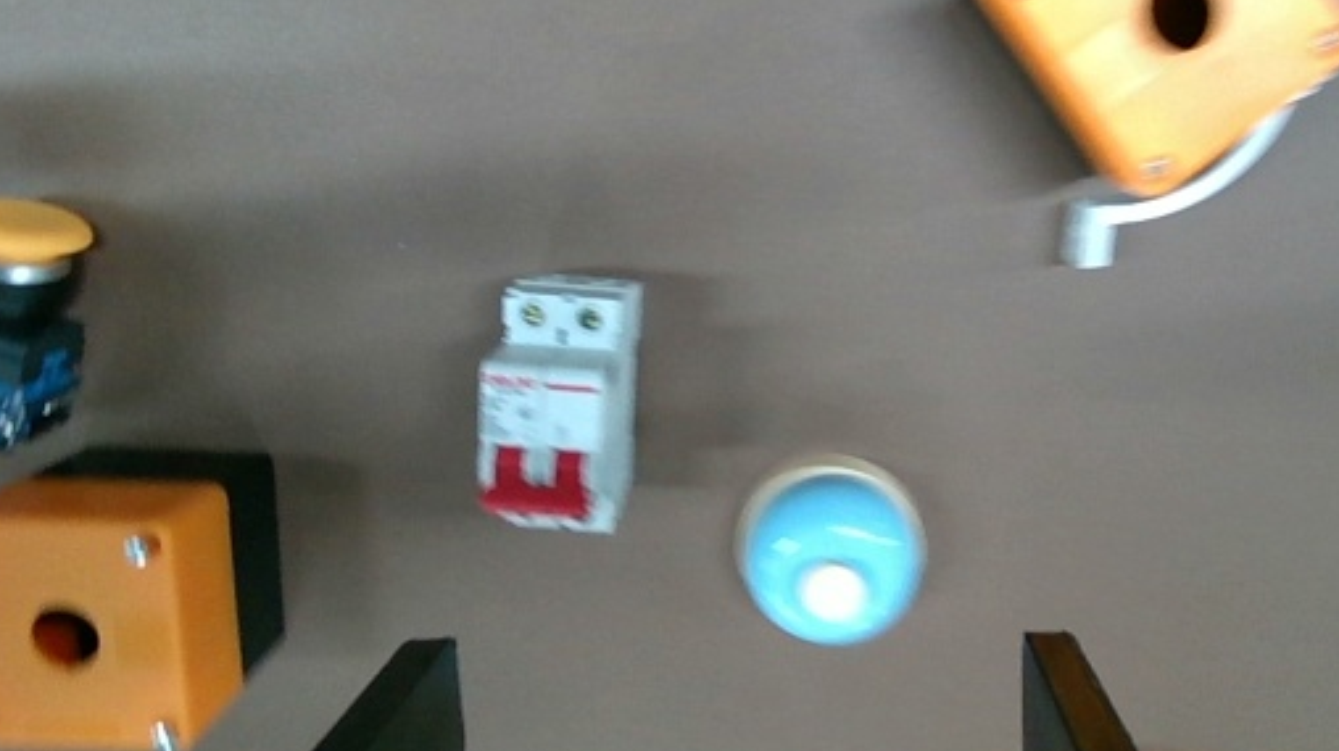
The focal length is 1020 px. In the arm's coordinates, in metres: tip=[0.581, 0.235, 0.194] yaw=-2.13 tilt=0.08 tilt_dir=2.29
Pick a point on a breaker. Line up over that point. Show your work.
Breaker: at (560, 404)
Spot straight below the gripper: (783, 354)
Offset right in the picture ≈ -0.062 m
Offset up in the picture ≈ 0.003 m
Picture right, in the arm's axes = (cos(yaw), sin(yaw)) = (cos(-2.13), sin(-2.13)) = (-0.531, -0.848)
Picture up, in the arm's axes = (-sin(yaw), cos(yaw)) = (0.848, -0.531)
Move = offset right × picture right + offset up × picture up = -0.062 × (-0.531, -0.848) + 0.003 × (0.848, -0.531) = (0.035, 0.051) m
Goal = tip + move = (0.581, 0.235) + (0.035, 0.051) = (0.616, 0.286) m
Length of the move = √(0.035² + 0.051²) = 0.062 m
Lined up before moving (within 0.02 m)? 0.062 ≥ 0.02, so no
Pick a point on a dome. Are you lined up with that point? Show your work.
Dome: at (828, 552)
Spot straight below the gripper: (783, 354)
Offset right in the picture ≈ 0.015 m
Offset up in the picture ≈ -0.056 m
Picture right, in the arm's axes = (cos(yaw), sin(yaw)) = (cos(-2.13), sin(-2.13)) = (-0.531, -0.848)
Picture up, in the arm's axes = (-sin(yaw), cos(yaw)) = (0.848, -0.531)
Move = offset right × picture right + offset up × picture up = 0.015 × (-0.531, -0.848) + (-0.056) × (0.848, -0.531) = (-0.055, 0.017) m
Goal = tip + move = (0.581, 0.235) + (-0.055, 0.017) = (0.526, 0.252) m
Length of the move = √((-0.055)² + 0.017²) = 0.058 m
Lined up (within 0.02 m)? 0.058 ≥ 0.02, so no
